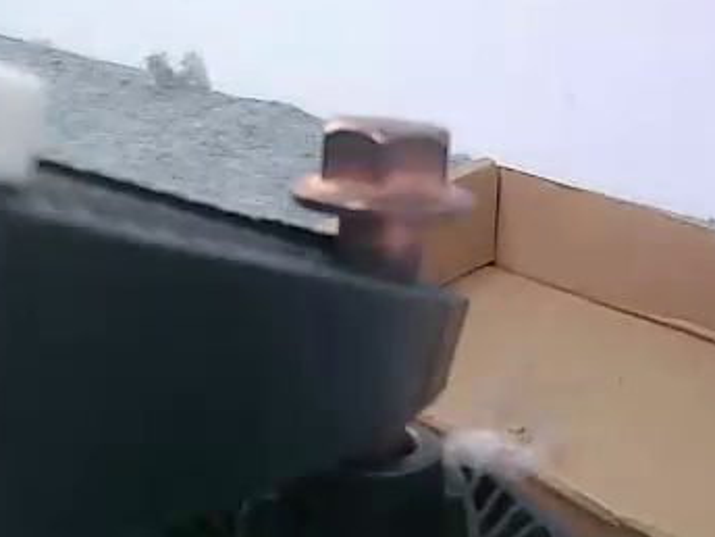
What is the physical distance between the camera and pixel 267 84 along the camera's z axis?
20.30 inches

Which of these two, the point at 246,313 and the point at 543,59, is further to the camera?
the point at 543,59

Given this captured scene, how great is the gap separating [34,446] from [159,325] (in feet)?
0.042

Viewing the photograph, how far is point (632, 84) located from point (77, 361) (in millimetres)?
386

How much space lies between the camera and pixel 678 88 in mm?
406

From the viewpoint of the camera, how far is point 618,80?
0.419 metres

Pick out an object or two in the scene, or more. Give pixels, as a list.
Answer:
- bolt (387, 184)

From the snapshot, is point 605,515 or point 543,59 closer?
point 605,515

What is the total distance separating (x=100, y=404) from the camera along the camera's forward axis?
0.236 feet

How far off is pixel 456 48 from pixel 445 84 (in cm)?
1.8

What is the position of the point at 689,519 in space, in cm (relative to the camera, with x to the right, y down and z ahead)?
(8.4, 6.3, 23.1)

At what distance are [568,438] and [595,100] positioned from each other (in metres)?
0.217

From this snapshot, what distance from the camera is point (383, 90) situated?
48.1 cm

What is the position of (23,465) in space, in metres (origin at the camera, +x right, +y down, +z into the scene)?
(-0.023, 0.014, 0.068)

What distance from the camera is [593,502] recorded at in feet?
0.591

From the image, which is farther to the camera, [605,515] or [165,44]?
[165,44]

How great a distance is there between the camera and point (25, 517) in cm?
6.9

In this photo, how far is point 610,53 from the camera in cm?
41.6
